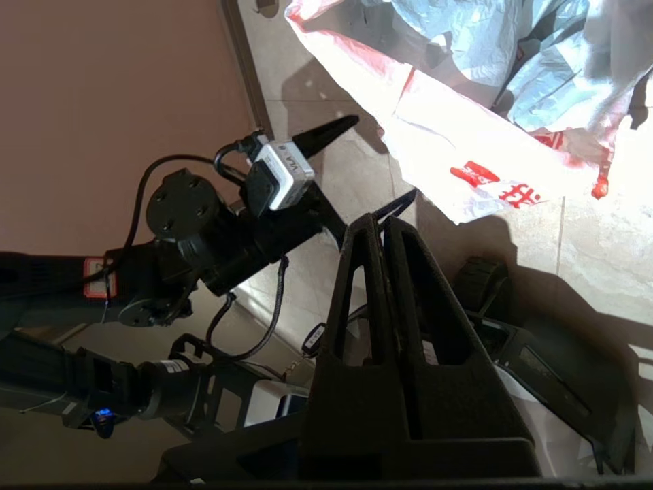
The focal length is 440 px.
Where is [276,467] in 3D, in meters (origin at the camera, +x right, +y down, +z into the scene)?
(-0.049, 0.220, 0.434)

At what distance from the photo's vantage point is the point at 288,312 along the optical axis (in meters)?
1.376

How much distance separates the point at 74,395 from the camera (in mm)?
546

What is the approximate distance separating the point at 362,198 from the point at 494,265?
31.2 centimetres

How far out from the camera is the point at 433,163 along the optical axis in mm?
389

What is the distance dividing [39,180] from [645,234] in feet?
2.887

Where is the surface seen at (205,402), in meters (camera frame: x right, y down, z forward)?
(-0.191, 0.249, 0.702)

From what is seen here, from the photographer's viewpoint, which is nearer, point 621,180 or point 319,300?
point 621,180

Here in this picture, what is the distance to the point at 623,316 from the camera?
66.2 centimetres

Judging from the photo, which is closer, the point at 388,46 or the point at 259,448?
the point at 388,46

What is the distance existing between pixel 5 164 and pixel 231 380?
449 mm

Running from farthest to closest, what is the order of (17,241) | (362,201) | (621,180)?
(362,201) → (17,241) → (621,180)

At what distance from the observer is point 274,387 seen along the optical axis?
620 mm

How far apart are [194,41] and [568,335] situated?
32.59 inches

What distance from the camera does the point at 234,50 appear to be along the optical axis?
872mm

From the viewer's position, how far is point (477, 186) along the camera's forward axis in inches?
15.59

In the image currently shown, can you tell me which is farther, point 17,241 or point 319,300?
point 319,300

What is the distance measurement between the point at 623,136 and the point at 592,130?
24.1cm

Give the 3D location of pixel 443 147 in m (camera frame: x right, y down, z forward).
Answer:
(0.101, -0.084, 0.372)

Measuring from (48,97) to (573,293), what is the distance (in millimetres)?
870

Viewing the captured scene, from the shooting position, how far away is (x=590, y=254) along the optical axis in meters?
0.646

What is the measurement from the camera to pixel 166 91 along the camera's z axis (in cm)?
79.1

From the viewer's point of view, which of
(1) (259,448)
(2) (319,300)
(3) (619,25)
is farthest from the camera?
(2) (319,300)
